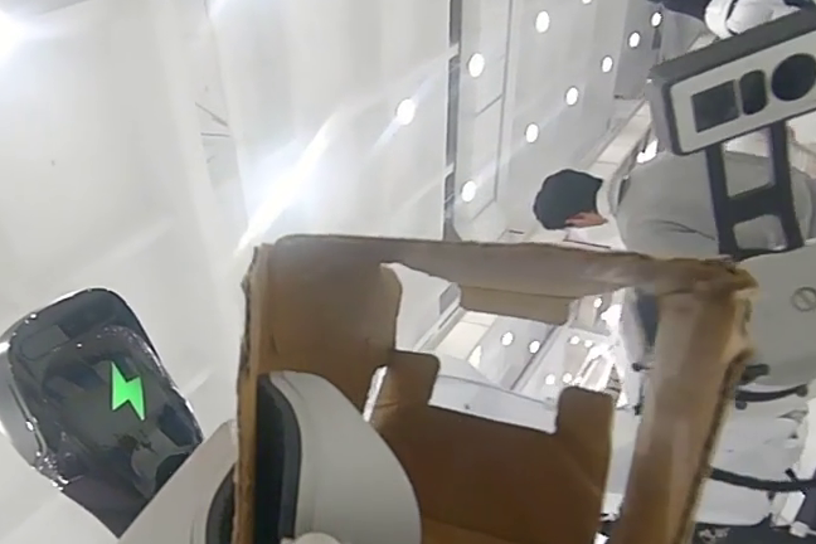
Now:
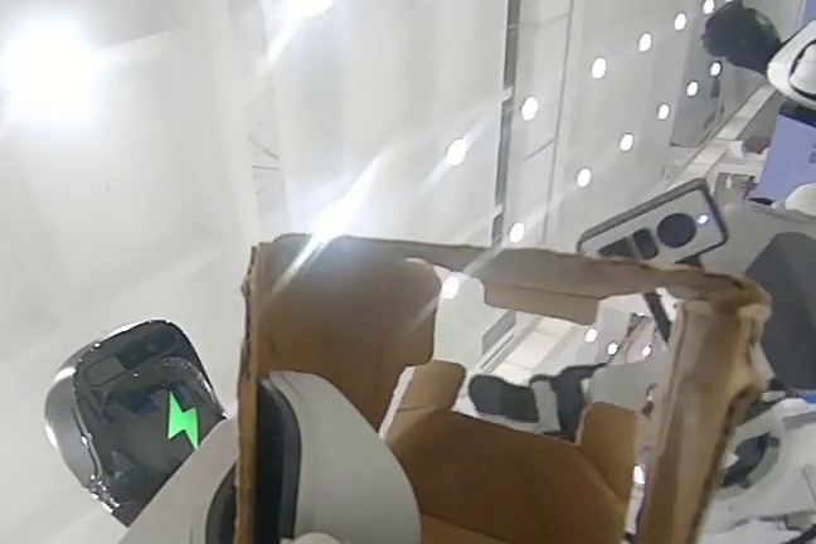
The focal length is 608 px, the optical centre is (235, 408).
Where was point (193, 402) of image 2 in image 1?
[138, 372]
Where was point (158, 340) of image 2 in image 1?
[97, 309]
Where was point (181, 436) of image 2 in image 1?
[126, 407]
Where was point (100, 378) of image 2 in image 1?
[36, 351]
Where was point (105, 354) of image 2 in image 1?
[41, 325]
